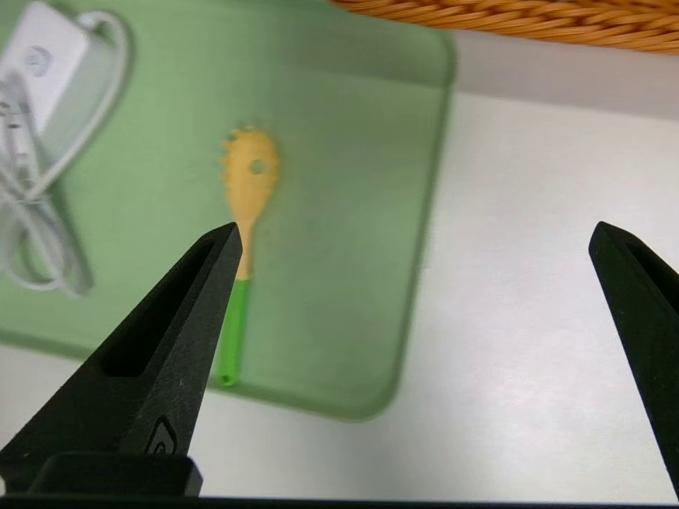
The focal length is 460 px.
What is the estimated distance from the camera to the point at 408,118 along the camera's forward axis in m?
0.297

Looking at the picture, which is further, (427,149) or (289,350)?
(289,350)

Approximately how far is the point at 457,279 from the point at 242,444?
7.66 inches

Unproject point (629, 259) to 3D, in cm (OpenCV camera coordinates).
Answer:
(6.2, 0.1, 9.4)

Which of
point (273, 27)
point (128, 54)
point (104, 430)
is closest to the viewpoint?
point (104, 430)

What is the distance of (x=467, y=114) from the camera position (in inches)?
11.48

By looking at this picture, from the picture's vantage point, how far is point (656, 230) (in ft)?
0.902

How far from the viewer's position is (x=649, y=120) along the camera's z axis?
271 mm

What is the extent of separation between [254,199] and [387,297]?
4.31 inches

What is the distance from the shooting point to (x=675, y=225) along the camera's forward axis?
10.72 inches

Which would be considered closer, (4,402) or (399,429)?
(399,429)

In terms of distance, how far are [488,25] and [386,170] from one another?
0.111 meters

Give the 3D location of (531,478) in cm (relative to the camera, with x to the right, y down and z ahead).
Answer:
(13.0, 15.2, 29.9)

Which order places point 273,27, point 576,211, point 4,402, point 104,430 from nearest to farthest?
point 104,430 → point 576,211 → point 273,27 → point 4,402

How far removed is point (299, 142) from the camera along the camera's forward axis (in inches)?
12.22

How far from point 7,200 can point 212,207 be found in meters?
0.123

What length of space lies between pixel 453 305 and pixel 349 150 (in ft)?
0.405

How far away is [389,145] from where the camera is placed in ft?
0.984

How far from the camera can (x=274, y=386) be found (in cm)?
32.6

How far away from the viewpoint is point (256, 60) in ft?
1.023

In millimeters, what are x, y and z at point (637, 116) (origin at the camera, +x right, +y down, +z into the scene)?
(187, -86, 273)

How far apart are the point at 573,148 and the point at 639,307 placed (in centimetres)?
22.6
